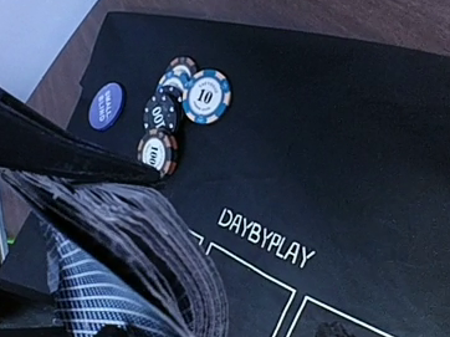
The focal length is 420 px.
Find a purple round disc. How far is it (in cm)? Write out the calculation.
Pixel: (107, 101)
Opposite edges: (95, 128), (117, 84)
Apparent size = sqrt((117 - 95)**2 + (128 - 84)**2) = 49 px
Real size ~ 4.6 cm
Distance from the camera = focal length * real size / apparent size = 420 * 4.6 / 49 = 39.4 cm
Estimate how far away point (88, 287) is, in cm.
10.6
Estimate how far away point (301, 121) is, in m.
0.252
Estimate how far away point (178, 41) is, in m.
0.350
